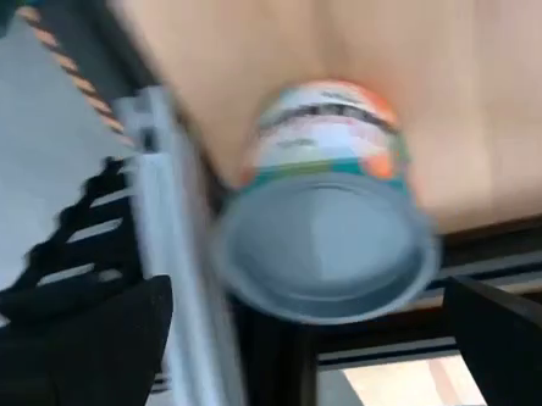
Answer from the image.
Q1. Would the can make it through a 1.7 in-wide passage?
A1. Nope.

